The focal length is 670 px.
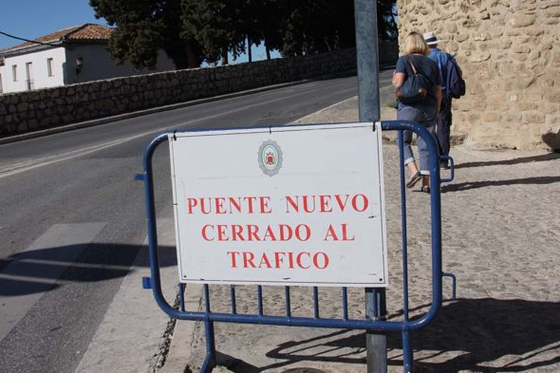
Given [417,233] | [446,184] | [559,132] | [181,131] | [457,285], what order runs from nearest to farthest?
[181,131] < [457,285] < [417,233] < [446,184] < [559,132]

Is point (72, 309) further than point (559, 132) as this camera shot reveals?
No

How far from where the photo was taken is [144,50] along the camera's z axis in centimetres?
3775

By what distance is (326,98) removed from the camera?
2225 centimetres

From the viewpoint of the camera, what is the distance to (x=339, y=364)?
335 cm

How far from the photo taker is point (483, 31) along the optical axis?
987 cm

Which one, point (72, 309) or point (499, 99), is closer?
point (72, 309)

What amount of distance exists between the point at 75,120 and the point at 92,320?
60.1ft

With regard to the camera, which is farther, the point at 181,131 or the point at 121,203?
the point at 121,203

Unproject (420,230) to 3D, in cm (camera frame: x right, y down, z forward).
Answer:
(121, 38, 576)

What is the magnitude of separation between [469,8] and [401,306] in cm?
720

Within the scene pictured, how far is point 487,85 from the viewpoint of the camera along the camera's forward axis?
9.98m

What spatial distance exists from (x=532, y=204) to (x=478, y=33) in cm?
428

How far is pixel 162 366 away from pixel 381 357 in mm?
1155

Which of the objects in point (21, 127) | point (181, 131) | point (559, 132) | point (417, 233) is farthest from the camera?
point (21, 127)

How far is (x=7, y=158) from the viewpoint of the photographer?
1412cm

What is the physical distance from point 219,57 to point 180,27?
2.93 m

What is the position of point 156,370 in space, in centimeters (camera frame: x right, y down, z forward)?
(-63, 94, 345)

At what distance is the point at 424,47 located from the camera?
672 centimetres

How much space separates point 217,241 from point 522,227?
11.1 feet

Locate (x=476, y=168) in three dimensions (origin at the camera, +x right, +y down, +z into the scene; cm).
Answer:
(256, -24, 868)

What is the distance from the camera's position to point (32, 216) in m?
7.66

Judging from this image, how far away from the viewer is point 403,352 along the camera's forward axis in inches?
120
